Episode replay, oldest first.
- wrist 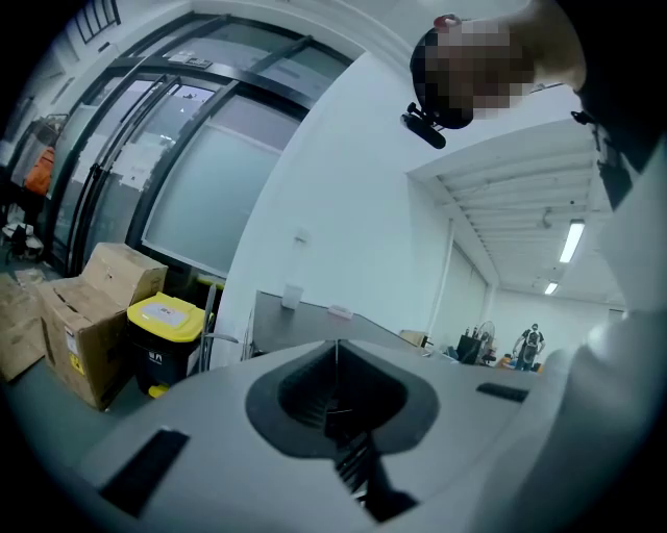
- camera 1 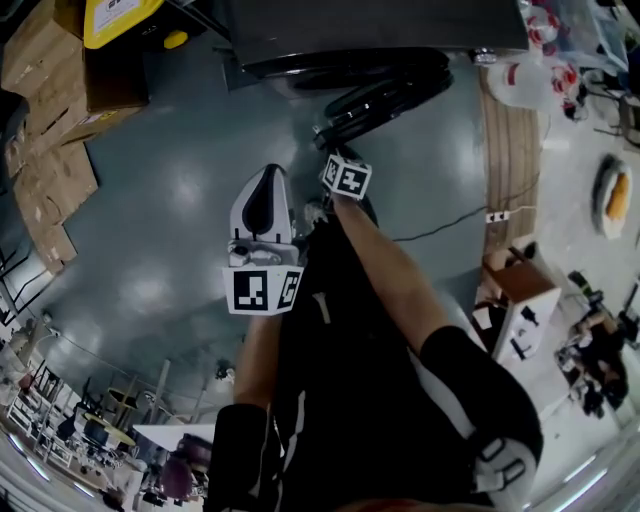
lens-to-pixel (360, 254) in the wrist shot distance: 1.28 metres.
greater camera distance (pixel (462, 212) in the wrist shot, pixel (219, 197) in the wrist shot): Pixel (462, 212) in the wrist shot.
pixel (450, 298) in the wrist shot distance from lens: 2.36 metres.
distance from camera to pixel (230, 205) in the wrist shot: 1.10 metres.
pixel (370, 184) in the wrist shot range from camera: 1.28 metres.
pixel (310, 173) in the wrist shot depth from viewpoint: 1.05 metres.
